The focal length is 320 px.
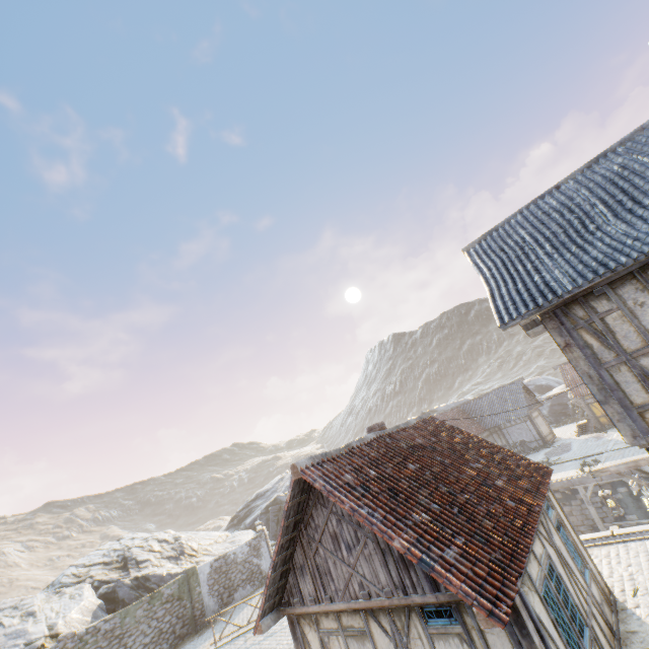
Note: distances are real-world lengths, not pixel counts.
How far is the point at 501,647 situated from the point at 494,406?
31027 mm

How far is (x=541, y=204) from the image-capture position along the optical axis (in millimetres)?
8867

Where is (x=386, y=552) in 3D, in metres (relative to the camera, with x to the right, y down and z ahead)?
(1.23, 4.49, 6.39)

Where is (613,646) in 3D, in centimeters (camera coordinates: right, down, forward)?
(619, 691, 696)

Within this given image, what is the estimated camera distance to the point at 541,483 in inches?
366

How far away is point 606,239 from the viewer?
6.63 metres

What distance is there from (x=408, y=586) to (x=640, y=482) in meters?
7.08

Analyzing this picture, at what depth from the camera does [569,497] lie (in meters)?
18.6

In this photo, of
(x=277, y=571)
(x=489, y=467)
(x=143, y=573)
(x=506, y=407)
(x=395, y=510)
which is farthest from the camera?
(x=506, y=407)

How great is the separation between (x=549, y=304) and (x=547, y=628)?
18.8ft

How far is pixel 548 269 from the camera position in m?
7.27

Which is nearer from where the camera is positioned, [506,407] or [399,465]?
[399,465]

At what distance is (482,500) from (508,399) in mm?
28351

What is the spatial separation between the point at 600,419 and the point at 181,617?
33294 mm

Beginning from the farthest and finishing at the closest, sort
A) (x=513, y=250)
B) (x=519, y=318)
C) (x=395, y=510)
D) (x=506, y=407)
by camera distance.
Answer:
(x=506, y=407) → (x=513, y=250) → (x=519, y=318) → (x=395, y=510)

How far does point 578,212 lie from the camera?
777cm

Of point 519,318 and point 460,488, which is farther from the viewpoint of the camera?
point 460,488

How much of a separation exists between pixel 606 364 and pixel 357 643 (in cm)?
779

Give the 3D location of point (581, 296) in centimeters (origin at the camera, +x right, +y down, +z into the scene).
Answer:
(530, -57, 669)

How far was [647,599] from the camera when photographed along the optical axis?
811 cm

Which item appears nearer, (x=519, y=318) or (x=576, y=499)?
(x=519, y=318)

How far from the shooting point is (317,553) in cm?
750

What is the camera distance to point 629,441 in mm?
6152
